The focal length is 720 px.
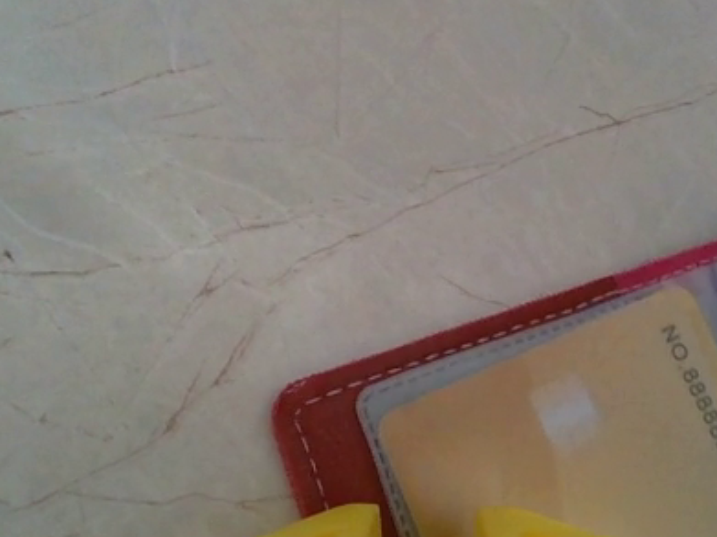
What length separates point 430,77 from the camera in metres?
0.118

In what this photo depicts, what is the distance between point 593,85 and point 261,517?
0.091 m

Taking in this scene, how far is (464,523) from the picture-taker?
96 mm

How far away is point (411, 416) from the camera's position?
10.0 centimetres

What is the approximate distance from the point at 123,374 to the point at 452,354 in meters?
0.045

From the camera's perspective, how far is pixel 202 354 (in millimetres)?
99

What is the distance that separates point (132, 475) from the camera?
93mm

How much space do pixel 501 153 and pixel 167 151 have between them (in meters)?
0.052

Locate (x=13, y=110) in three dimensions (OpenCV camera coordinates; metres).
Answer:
(-0.046, -0.021, 0.101)

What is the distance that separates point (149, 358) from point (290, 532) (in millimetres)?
31

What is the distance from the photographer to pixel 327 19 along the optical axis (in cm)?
11.6

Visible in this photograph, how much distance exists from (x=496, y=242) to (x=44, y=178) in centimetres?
6.6

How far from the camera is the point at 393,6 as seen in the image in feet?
0.393

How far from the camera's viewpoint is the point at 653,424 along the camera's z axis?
0.104 metres

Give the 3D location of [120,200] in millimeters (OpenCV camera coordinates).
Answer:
(-32, -9, 102)

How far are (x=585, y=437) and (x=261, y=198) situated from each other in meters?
0.058

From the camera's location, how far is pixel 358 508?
87mm

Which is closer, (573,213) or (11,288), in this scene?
(11,288)

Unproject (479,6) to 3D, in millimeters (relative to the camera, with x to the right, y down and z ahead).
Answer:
(21, -46, 124)

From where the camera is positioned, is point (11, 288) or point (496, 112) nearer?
point (11, 288)

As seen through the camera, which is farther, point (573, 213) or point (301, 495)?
point (573, 213)
